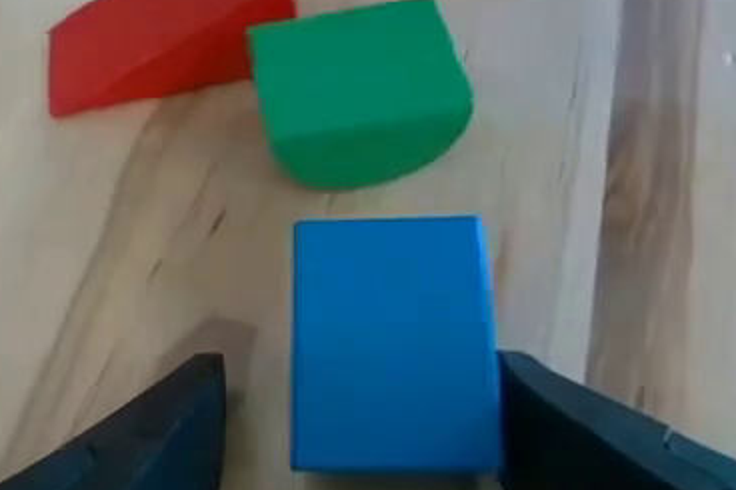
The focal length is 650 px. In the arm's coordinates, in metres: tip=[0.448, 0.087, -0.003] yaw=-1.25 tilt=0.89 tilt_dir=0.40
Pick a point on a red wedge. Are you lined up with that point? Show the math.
Red wedge: at (175, 29)
Spot straight below the gripper: (365, 378)
Error right in the image ~ -0.037 m
Error up in the image ~ 0.076 m
Image right, in the arm's axes = (cos(yaw), sin(yaw)) = (cos(-1.25), sin(-1.25)) = (0.315, -0.949)
Image up, in the arm's axes = (-sin(yaw), cos(yaw)) = (0.949, 0.315)
Move = error right * image right + error up * image up = -0.037 * (0.315, -0.949) + 0.076 * (0.949, 0.315) = (0.060, 0.059) m
New position = tip + move = (0.448, 0.087) + (0.060, 0.059) = (0.508, 0.146) m
Length of the move = sqrt(0.060**2 + 0.059**2) = 0.084 m
Lined up (within 0.02 m)? 0.084 >= 0.02, so no
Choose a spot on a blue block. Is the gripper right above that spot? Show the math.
Blue block: at (391, 341)
Spot straight below the gripper: (365, 378)
Error right in the image ~ 0.004 m
Error up in the image ~ 0.001 m
Image right, in the arm's axes = (cos(yaw), sin(yaw)) = (cos(-1.25), sin(-1.25)) = (0.315, -0.949)
Image up, in the arm's axes = (-sin(yaw), cos(yaw)) = (0.949, 0.315)
Move = error right * image right + error up * image up = 0.004 * (0.315, -0.949) + 0.001 * (0.949, 0.315) = (0.002, -0.003) m
New position = tip + move = (0.448, 0.087) + (0.002, -0.003) = (0.450, 0.084) m
Length of the move = sqrt(0.002**2 + (-0.003)**2) = 0.004 m
Lined up (within 0.02 m)? 0.004 < 0.02, so yes
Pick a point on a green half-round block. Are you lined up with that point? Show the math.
Green half-round block: at (363, 87)
Spot straight below the gripper: (365, 378)
Error right in the image ~ 0.002 m
Error up in the image ~ 0.051 m
Image right, in the arm's axes = (cos(yaw), sin(yaw)) = (cos(-1.25), sin(-1.25)) = (0.315, -0.949)
Image up, in the arm's axes = (-sin(yaw), cos(yaw)) = (0.949, 0.315)
Move = error right * image right + error up * image up = 0.002 * (0.315, -0.949) + 0.051 * (0.949, 0.315) = (0.049, 0.014) m
New position = tip + move = (0.448, 0.087) + (0.049, 0.014) = (0.497, 0.101) m
Length of the move = sqrt(0.049**2 + 0.014**2) = 0.051 m
Lined up (within 0.02 m)? 0.051 >= 0.02, so no
